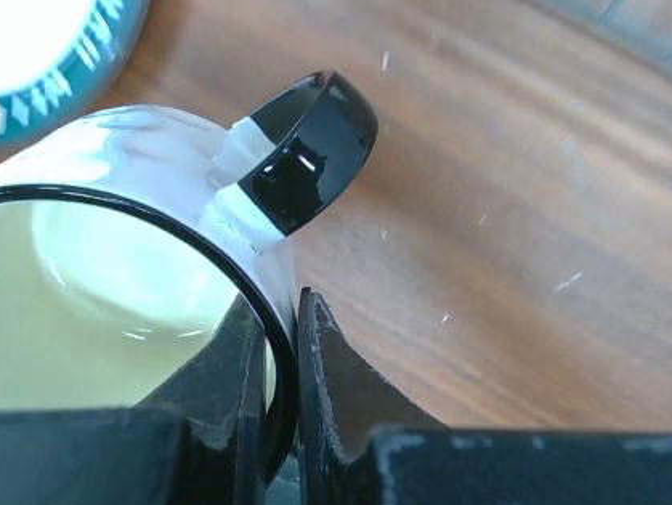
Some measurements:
The camera's distance to the surface at 77,278 comes out to 16.8 cm.
Depth comparison of the surface at 157,181 and the surface at 510,350: the farther is the surface at 510,350.
Looking through the camera, the surface at 461,395 is about 31.5 cm away.
